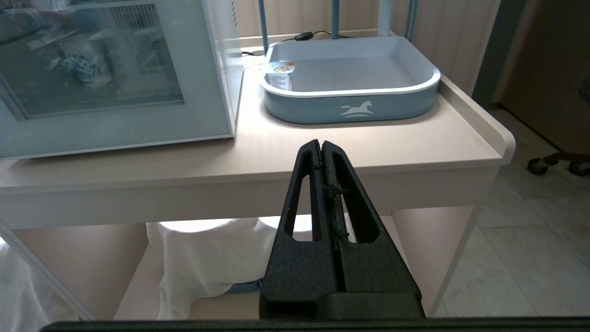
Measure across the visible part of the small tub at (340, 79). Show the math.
Actual size ≈ 32.5 cm
Edges: (260, 84), (440, 75)
Apparent size = sqrt((440 - 260)^2 + (84 - 75)^2) = 180 px
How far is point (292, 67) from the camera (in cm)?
58.4
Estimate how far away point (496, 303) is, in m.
1.147
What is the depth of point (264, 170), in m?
0.439
